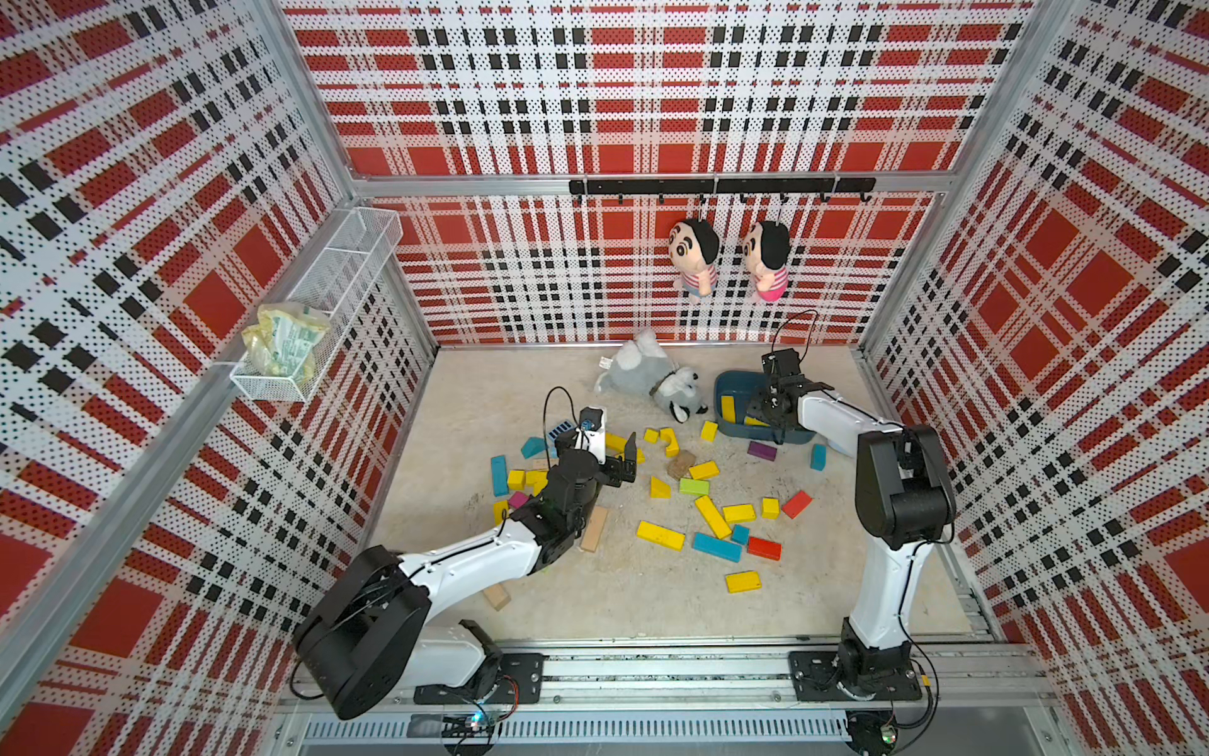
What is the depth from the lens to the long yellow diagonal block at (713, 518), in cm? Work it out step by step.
Opposite edges: (700, 498), (726, 537)
Physical size ≈ 9.1 cm
Size in the image = √((726 - 700)² + (537 - 498)²) = 47 px
Focal length ≈ 460 px
Depth = focal length · physical size / size in the image = 460 · 9.1 / 47 = 89.1 cm
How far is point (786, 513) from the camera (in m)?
0.937
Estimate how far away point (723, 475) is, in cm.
99.5
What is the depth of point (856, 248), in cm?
105.9
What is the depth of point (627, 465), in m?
0.763
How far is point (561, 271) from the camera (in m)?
1.110
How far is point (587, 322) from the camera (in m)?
1.248
